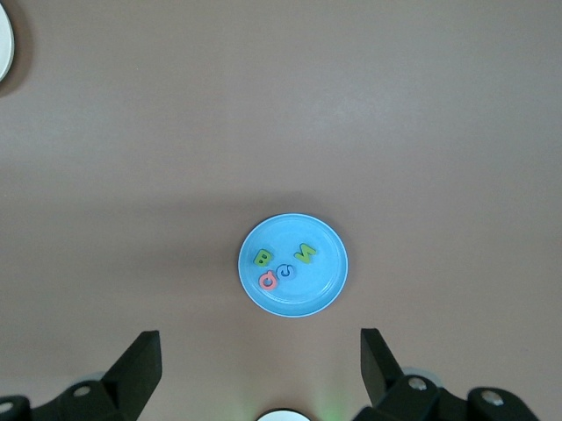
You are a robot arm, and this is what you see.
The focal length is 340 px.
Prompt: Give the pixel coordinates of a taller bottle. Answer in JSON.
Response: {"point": null}

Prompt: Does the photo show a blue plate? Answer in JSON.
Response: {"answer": true}

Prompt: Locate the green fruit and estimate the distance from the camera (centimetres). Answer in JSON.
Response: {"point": null, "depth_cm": null}

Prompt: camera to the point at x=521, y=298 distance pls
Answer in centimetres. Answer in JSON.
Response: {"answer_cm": 63.8}

